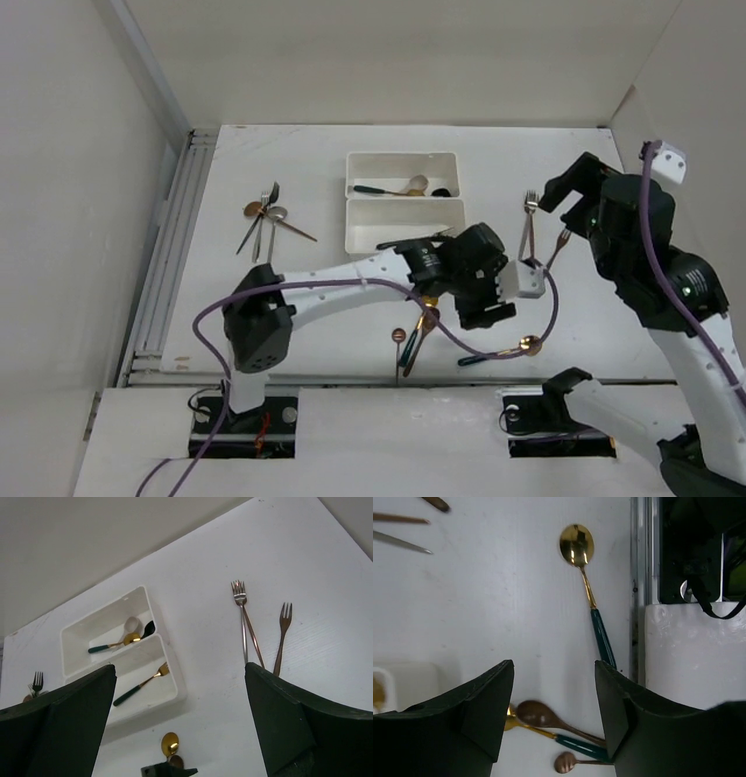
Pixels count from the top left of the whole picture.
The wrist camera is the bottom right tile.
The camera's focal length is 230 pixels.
Q: If the end effector travels 50 millimeters straight along where it's pointed, does it stop short of the green handle at pixel column 602, row 636? Answer yes or no.
A: Yes
Q: Looking at the gripper, is the green handle at pixel column 602, row 636 off to its left or its right?
A: Right
